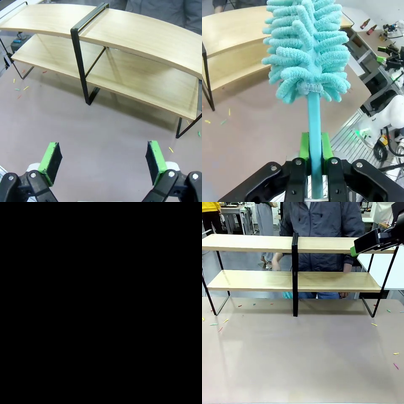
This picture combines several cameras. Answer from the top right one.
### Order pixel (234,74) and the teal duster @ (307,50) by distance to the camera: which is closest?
the teal duster @ (307,50)

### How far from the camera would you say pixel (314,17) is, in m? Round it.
The camera is 0.11 metres from pixel (314,17).

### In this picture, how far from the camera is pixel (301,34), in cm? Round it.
Approximately 11 centimetres.

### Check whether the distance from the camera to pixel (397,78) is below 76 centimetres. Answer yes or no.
no

